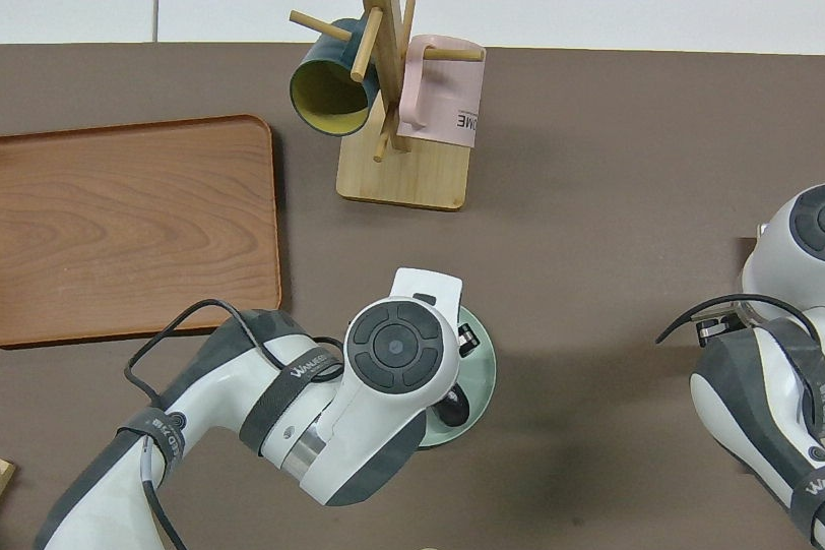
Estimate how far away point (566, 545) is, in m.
0.839
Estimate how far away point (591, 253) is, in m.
0.871
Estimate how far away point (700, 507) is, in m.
0.841
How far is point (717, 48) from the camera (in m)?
0.888
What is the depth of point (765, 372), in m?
0.515
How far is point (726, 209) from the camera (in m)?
0.875
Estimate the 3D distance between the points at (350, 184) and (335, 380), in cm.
40.6
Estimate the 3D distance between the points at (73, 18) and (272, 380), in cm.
68.4
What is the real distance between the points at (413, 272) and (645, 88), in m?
0.452
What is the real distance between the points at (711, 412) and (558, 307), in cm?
34.3
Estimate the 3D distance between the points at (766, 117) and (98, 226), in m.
0.848
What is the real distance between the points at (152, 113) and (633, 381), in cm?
68.7
